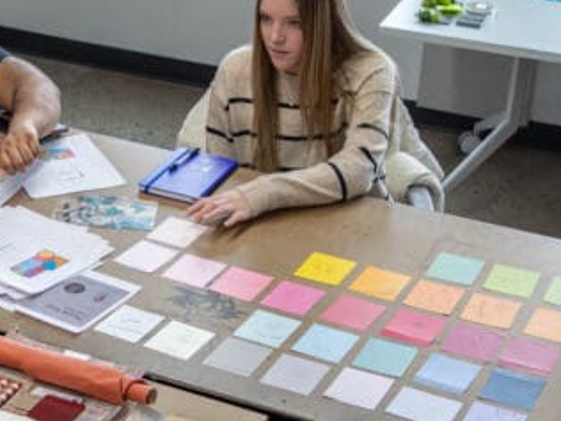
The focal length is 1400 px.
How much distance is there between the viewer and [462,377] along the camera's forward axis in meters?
2.40

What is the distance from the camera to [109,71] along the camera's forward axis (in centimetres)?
545

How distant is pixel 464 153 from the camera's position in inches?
193

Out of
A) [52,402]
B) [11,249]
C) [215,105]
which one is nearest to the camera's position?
[52,402]

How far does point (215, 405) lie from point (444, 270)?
0.66m

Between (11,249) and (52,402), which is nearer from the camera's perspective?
(52,402)

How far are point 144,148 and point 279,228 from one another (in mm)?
477

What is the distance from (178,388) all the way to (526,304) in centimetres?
70

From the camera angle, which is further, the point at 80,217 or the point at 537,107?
the point at 537,107

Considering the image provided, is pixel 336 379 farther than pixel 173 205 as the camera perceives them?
No

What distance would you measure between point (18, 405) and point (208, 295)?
0.52 m

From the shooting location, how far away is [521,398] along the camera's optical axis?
2.35 metres

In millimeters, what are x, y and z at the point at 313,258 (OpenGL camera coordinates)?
(63, -93, -2738)

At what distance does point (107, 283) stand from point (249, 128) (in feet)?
2.35

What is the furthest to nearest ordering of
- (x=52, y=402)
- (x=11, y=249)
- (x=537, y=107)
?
(x=537, y=107), (x=11, y=249), (x=52, y=402)

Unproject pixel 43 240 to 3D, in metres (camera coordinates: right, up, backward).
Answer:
(-0.46, -0.06, -2.72)

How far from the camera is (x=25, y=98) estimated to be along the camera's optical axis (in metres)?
3.16

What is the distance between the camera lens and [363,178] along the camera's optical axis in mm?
2940

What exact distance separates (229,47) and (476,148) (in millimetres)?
1084

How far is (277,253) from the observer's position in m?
2.75

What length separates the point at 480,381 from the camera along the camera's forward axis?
2.39 metres

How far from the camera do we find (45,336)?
2.44 meters

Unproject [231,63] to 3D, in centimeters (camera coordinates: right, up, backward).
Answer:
(-11, 33, -319)
